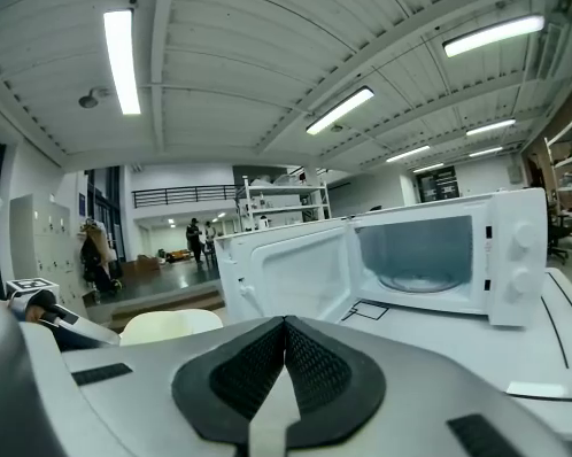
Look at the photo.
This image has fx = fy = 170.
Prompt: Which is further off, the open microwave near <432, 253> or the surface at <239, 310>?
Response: open microwave near <432, 253>

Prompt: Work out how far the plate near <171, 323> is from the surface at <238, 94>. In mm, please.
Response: 2617

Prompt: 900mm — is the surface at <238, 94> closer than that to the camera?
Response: no

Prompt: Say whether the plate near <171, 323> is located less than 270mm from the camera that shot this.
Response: yes

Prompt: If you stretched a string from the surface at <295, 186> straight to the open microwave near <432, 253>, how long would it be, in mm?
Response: 3135

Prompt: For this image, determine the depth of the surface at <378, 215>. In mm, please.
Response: 391

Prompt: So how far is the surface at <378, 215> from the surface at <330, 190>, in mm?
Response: 5175

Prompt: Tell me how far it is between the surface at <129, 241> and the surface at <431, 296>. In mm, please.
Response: 8022

